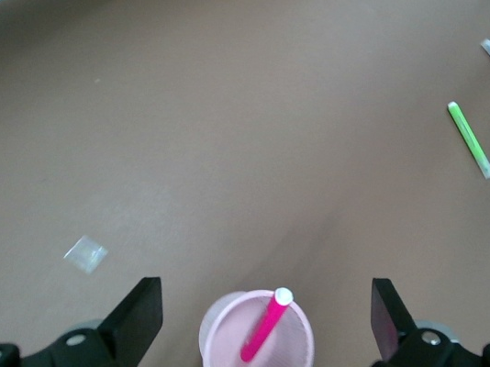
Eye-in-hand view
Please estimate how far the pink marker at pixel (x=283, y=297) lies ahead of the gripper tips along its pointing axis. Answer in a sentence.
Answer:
The gripper's remaining advance to be level with the pink marker at pixel (x=283, y=297) is 11.5 cm.
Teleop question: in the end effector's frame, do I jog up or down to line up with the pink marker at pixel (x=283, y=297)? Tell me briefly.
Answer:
It's down in the gripper's frame.
